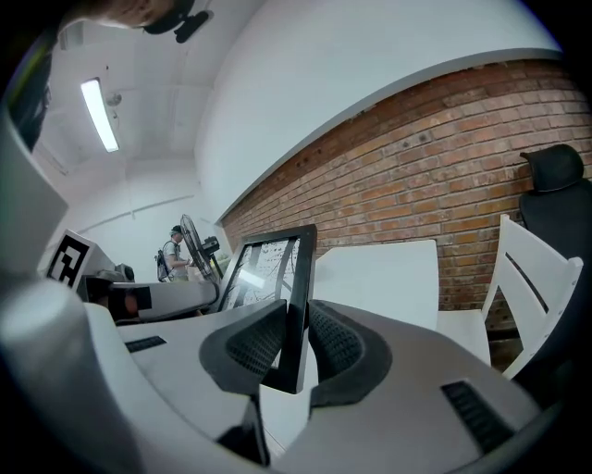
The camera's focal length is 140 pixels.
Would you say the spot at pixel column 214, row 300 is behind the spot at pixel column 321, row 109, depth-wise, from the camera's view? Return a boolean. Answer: False
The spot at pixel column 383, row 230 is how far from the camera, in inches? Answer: 26.0
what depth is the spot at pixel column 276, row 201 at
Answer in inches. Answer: 46.9
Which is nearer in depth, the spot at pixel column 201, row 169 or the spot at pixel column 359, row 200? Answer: spot at pixel column 359, row 200
